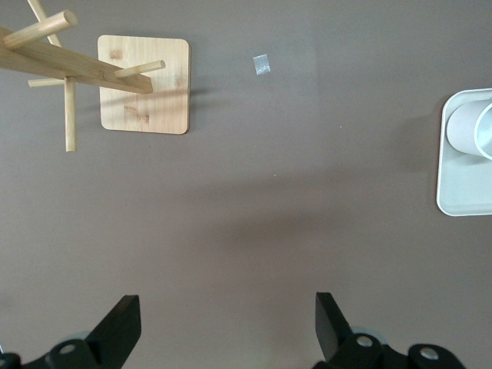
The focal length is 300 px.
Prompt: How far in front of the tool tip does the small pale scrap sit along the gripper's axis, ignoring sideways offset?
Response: approximately 0.366 m

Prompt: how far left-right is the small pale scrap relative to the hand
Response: right 0.032 m

